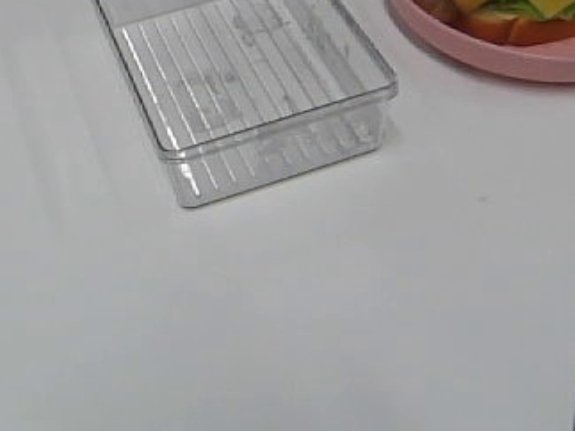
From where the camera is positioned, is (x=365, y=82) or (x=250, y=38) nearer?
(x=365, y=82)

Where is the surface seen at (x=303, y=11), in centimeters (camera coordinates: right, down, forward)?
(1.0, -13.2, 56.9)

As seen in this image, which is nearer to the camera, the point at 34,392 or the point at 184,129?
the point at 34,392

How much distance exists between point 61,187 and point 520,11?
0.291m

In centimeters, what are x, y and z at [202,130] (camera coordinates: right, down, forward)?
(-5.0, -5.0, 51.4)

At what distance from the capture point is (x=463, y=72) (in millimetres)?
541

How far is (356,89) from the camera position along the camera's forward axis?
52.3 cm

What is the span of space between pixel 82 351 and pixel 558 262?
0.779 feet

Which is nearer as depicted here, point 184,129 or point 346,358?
point 346,358

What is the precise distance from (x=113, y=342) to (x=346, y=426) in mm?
118

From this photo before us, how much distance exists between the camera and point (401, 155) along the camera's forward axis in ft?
1.626

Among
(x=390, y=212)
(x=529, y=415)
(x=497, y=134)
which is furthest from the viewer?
(x=497, y=134)

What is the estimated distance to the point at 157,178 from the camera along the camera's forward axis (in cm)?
48.9

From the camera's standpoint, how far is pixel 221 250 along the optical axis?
1.493 feet

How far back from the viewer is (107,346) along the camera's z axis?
0.418 meters

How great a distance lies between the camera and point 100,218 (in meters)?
0.471

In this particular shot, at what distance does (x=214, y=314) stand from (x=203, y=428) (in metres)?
0.061

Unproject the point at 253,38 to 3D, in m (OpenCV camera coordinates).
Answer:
(-0.022, -0.115, 0.567)

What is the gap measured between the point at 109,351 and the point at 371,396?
4.91 inches

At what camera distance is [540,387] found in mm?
399

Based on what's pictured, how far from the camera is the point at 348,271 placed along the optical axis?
17.47 inches

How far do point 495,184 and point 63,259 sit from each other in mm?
234

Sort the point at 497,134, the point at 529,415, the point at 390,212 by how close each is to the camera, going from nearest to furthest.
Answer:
the point at 529,415 < the point at 390,212 < the point at 497,134
